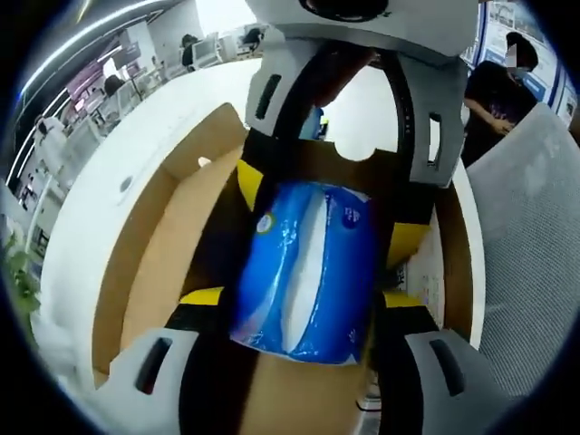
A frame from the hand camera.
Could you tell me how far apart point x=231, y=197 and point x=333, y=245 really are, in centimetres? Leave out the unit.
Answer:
7.3
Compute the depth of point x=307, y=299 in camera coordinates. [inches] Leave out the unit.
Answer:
4.1
